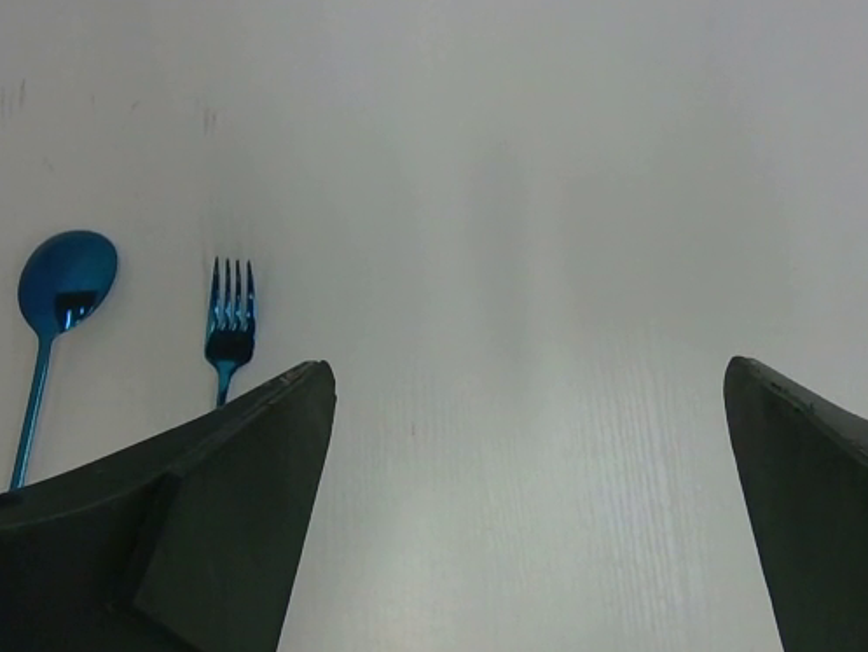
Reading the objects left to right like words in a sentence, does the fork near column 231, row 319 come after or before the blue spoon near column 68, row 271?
After.
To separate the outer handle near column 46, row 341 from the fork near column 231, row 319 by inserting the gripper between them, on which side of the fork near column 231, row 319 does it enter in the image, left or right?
Left.
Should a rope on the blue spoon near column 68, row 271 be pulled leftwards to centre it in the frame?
No.
